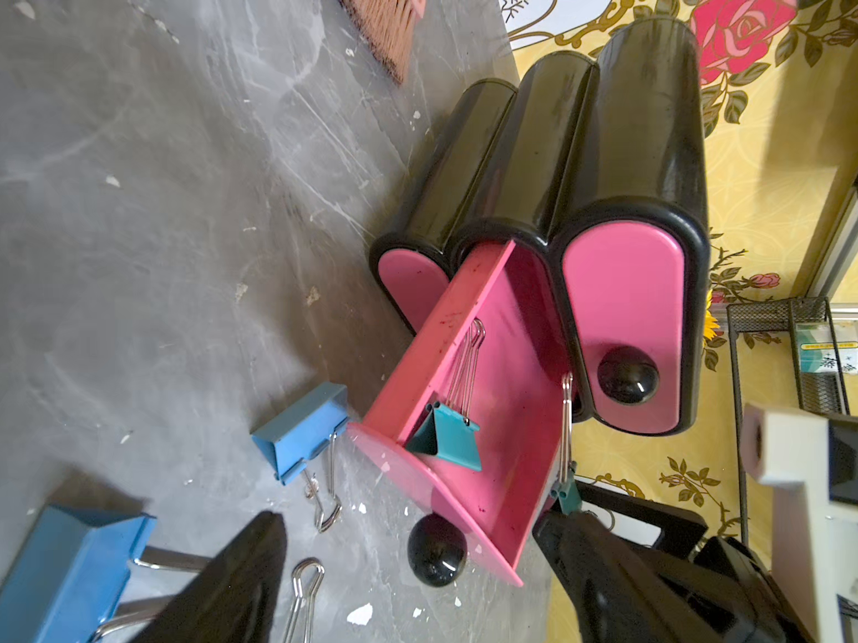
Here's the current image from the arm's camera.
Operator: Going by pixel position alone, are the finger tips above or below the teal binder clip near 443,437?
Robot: below
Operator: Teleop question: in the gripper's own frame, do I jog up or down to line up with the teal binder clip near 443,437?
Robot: down
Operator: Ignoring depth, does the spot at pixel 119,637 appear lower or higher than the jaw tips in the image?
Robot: lower
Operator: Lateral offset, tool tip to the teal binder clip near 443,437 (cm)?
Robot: right: 1.3 centimetres
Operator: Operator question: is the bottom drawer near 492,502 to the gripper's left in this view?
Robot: nope
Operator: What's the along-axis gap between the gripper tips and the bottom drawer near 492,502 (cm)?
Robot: 11.2 centimetres
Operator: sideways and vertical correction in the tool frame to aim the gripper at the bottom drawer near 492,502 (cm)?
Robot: right: 5.0 centimetres / down: 12.8 centimetres
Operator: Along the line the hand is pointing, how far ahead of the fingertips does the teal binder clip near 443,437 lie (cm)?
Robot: 8.1 centimetres
